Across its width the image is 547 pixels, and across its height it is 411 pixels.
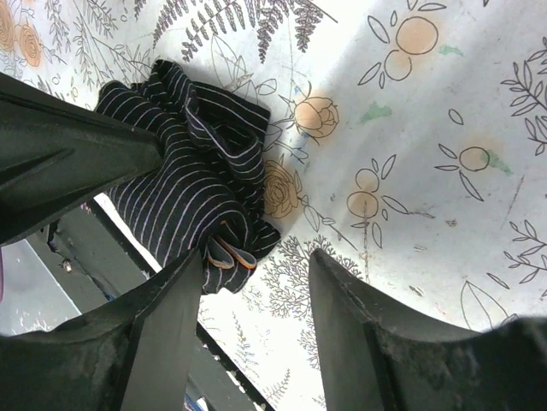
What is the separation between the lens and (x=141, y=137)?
15.0cm

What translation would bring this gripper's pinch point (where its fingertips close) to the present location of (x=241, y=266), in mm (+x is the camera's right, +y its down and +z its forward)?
(-6, 6, 7)

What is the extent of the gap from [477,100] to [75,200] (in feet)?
0.499

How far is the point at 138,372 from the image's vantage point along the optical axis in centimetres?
6.8

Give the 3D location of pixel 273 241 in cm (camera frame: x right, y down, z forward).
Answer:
(0.0, 1.7, 17.3)

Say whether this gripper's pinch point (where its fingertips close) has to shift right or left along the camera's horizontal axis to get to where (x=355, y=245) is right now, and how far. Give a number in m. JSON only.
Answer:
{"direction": "right", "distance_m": 0.041}

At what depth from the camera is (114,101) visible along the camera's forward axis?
0.172 meters

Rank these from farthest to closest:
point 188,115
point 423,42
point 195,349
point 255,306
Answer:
point 195,349 → point 255,306 → point 188,115 → point 423,42

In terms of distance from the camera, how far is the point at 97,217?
0.265 m

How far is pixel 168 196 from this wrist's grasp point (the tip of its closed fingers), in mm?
43

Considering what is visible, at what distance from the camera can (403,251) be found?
0.143 meters

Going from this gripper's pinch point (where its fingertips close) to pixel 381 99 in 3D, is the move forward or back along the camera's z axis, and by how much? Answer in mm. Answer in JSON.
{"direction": "back", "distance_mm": 18}

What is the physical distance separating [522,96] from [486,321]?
7.7 centimetres

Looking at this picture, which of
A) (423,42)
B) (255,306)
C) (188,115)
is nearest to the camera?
(423,42)

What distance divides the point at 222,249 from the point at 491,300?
99 millimetres

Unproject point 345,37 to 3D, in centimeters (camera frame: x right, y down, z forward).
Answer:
(2.5, -5.9, 13.1)

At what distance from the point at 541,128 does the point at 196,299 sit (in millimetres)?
120

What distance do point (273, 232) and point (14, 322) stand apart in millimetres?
483

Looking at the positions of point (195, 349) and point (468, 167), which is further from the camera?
point (195, 349)

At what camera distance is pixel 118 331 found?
0.067 m

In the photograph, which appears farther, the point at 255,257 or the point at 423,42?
the point at 255,257

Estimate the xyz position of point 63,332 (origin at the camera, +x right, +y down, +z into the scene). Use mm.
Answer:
(-38, 23, 64)

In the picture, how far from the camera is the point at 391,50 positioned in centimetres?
12.4

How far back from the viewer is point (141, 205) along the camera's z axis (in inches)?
6.36

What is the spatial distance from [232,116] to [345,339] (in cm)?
10.8

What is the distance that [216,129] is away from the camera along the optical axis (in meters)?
0.163

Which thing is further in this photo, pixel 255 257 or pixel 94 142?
pixel 255 257
